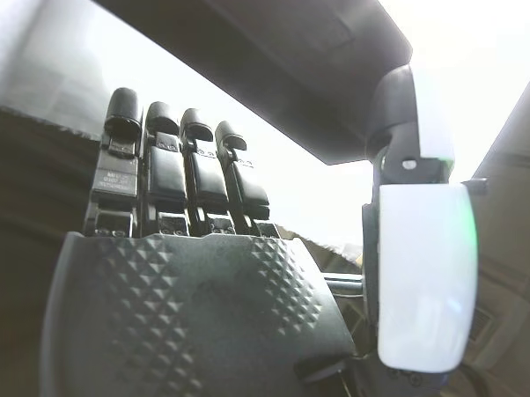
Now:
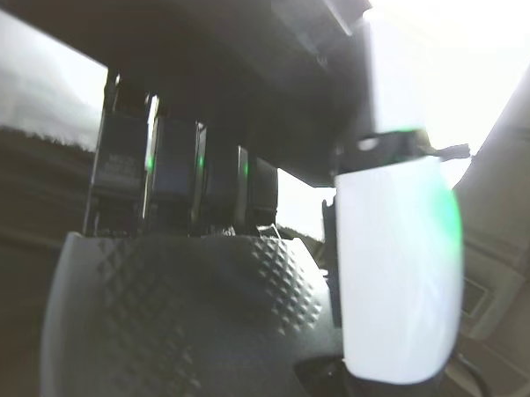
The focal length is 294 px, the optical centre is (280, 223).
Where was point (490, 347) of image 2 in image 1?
[497, 376]
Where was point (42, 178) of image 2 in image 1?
[64, 180]
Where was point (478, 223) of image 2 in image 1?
[482, 248]
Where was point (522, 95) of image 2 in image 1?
[522, 125]
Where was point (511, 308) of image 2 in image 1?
[518, 336]
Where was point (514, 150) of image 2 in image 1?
[516, 177]
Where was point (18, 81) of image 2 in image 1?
[61, 80]
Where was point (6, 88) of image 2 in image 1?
[50, 86]
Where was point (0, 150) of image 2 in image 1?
[28, 152]
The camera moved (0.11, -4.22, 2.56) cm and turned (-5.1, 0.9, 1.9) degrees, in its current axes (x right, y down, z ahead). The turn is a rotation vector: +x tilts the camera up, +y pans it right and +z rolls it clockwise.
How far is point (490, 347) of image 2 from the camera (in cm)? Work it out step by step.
Same point in image 1: (497, 376)
Lens distortion: too large to triangulate
Depth ≈ 163.7 cm
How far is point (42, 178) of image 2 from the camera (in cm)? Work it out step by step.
Same point in image 1: (64, 180)
Lens distortion: too large to triangulate
Depth ≈ 60.8 cm
